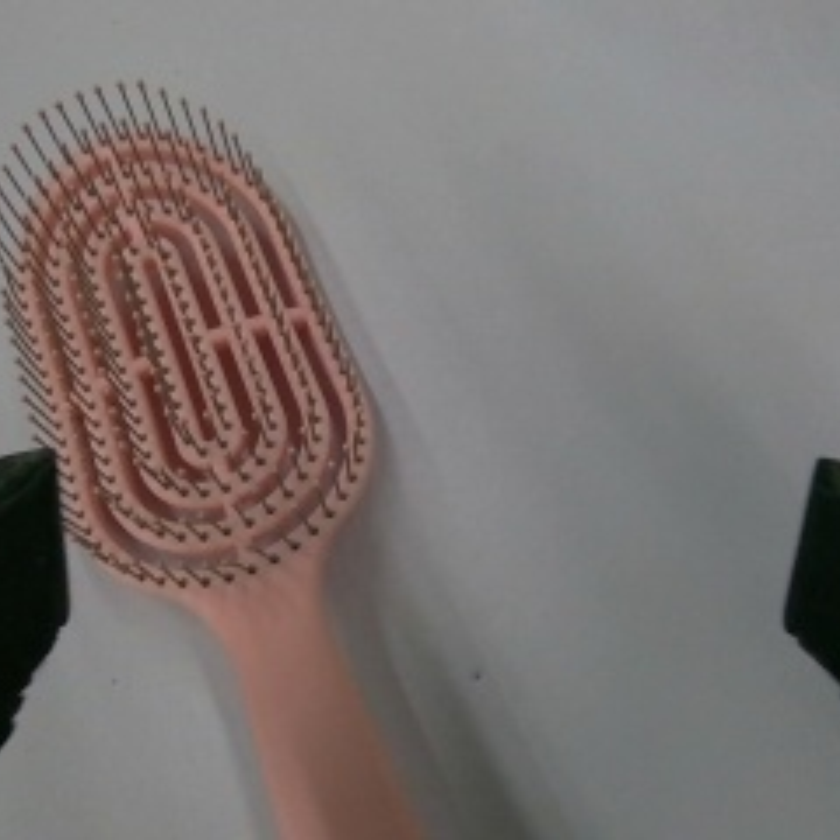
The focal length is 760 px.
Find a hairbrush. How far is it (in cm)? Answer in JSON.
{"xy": [197, 404], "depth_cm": 16.9}
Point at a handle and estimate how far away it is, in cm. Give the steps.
Position in the image: (320, 754)
Opposite edges: (257, 735), (358, 696)
Apparent span = √((358 − 257)² + (735 − 696)²) = 108 px
Physical span ≈ 2.0 cm
Distance = focal length × physical span ÷ apparent span = 760 × 2.0 ÷ 108 = 14.1 cm
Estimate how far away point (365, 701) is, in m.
0.157
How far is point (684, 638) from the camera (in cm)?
15.8
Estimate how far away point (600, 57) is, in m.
0.215
